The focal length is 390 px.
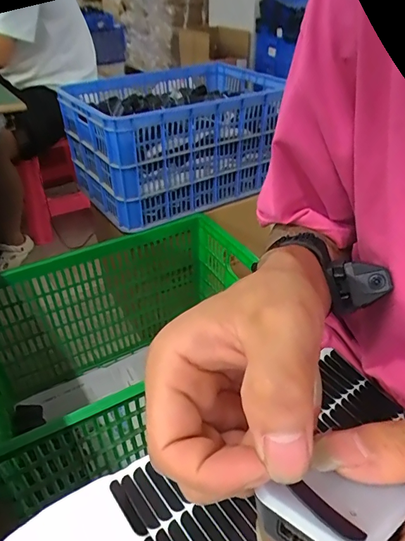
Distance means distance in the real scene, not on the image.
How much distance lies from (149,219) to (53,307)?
0.334 metres

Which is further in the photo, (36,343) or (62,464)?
(36,343)

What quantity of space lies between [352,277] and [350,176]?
0.265 ft

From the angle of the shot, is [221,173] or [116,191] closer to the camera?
[116,191]

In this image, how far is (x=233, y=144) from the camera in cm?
107.0

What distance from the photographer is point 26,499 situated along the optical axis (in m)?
0.677

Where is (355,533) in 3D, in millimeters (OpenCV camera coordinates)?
(47, 81, 122)

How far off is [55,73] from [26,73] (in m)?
0.189

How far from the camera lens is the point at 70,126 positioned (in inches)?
43.43

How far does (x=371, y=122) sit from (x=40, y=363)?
1052 millimetres

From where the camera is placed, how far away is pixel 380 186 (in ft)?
0.929

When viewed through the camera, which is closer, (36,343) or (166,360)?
(166,360)

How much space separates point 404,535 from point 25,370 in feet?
3.606

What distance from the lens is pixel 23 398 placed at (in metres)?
1.091

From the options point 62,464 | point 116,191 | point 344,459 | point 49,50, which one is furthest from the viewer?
point 49,50

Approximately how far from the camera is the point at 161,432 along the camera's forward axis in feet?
0.493

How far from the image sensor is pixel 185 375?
160mm

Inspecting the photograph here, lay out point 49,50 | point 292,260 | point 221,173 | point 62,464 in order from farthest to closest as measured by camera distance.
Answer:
point 49,50
point 221,173
point 62,464
point 292,260

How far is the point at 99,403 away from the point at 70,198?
1229 millimetres

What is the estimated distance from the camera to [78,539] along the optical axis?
220mm

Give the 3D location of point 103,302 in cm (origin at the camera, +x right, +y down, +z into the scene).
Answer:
(-27.1, 8.7, 108.1)

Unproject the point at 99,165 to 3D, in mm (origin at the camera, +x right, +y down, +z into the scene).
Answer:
(-269, -274, 1025)

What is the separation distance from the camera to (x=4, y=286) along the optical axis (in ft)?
2.979
